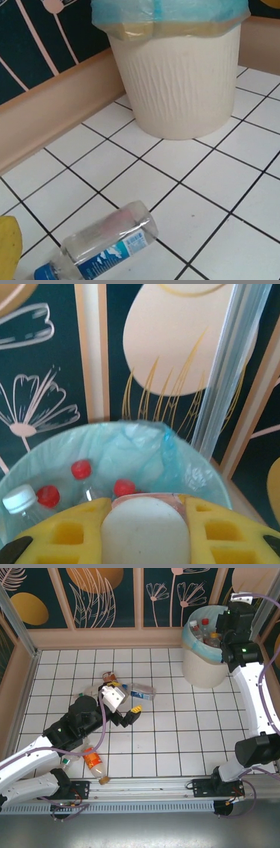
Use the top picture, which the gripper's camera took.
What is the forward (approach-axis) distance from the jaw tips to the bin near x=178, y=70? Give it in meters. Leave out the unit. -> 0.397
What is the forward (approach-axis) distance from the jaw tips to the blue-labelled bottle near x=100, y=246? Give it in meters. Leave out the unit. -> 0.194
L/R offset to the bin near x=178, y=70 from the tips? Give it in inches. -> 1.0 right
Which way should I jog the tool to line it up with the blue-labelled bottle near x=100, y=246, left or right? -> left
